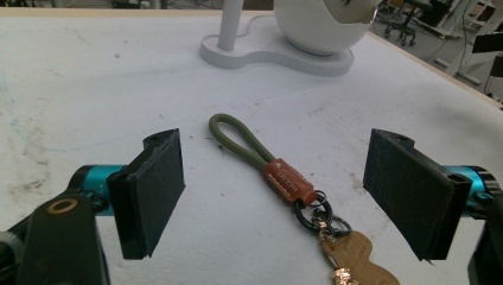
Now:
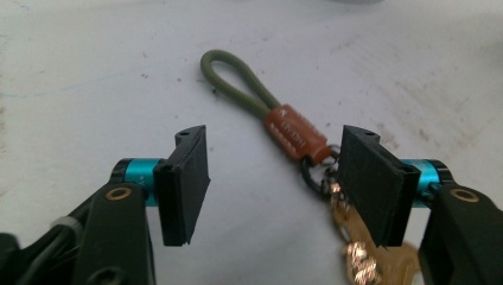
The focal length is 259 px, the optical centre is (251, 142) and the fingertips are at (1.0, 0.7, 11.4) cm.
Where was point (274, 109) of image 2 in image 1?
[271, 162]
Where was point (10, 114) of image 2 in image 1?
[53, 165]
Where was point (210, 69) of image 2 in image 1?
[217, 128]
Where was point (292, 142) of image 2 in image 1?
[287, 188]
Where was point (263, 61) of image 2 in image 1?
[257, 122]
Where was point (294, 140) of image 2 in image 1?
[289, 187]
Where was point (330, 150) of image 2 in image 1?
[316, 194]
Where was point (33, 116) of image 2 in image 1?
[73, 168]
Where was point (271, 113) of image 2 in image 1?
[268, 165]
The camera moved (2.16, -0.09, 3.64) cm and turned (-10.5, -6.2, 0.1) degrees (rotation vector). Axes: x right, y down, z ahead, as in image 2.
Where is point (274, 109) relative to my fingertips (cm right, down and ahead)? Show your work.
Match in image 1: (271, 162)
Lens distortion: small
Corrected for the turn = (271, 162) rotated by (10.5, 6.2, -0.1) degrees = (300, 114)
Shift in x = 300 - 274 = 26 px
Pixels from centre = 300 - 251 = 49 px
Depth = (focal length * move right - pixels from centre * move ahead) / shift = (259 * 2.16 - 49 * 3.64) / 26 = (559.44 - 178.36) / 26 = 381.08 / 26 = 14.7 cm
Right of the camera = (x - centre x) * depth / focal length = (274 - 251) * 14.7 / 259 = 1.3 cm
Down from the camera = (y - centre y) * depth / focal length = (109 - 142) * 14.7 / 259 = -1.9 cm
From the fingertips = (right, down, depth) - fingertips = (1.3, -1.9, 14.7) - (1.0, 0.7, 11.4) = (0.3, -2.6, 3.3) cm
Between the fingers? no
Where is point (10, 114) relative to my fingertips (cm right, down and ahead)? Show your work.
Match in image 1: (53, 165)
Lens distortion: small
Corrected for the turn = (53, 165) rotated by (10.5, 6.2, -0.1) degrees = (94, 118)
Shift in x = 94 - 10 = 84 px
Pixels from centre = 94 - 251 = -157 px
Depth = (focal length * move right - pixels from centre * move ahead) / shift = (259 * 2.16 - (-157) * 3.64) / 84 = (559.44 - (-571.48)) / 84 = 1130.92 / 84 = 13.5 cm
Right of the camera ≈ -12.8 cm
Down from the camera ≈ -1.5 cm
From the fingertips = (right, down, depth) - fingertips = (-12.8, -1.5, 13.5) - (1.0, 0.7, 11.4) = (-13.8, -2.2, 2.1) cm
Between the fingers? no
